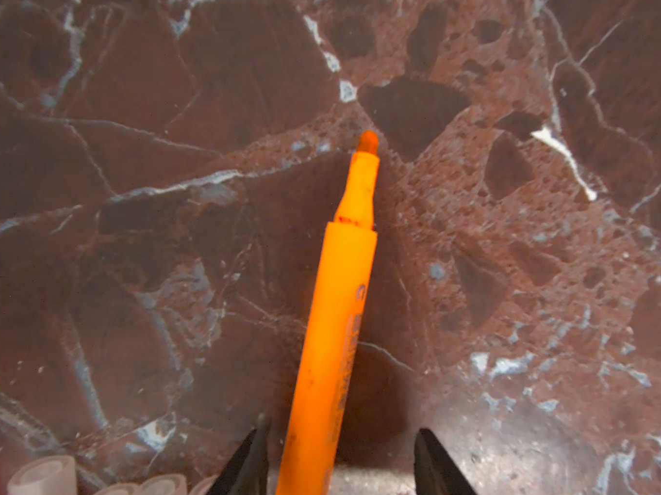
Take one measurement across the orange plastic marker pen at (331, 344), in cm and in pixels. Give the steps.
Actual size ≈ 1.5 cm
Opposite edges: (305, 340), (355, 349)
Size in pixels = √((355 - 305)² + (349 - 340)²) = 51 px
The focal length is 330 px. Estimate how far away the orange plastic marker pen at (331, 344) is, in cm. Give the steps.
Depth = focal length × actual size / size in pixels = 330 × 1.5 / 51 = 9.7 cm
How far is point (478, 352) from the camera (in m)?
0.103
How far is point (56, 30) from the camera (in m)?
0.102
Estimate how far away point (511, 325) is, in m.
0.103
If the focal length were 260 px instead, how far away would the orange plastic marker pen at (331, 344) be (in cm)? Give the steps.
Depth = focal length × actual size / size in pixels = 260 × 1.5 / 51 = 7.6 cm
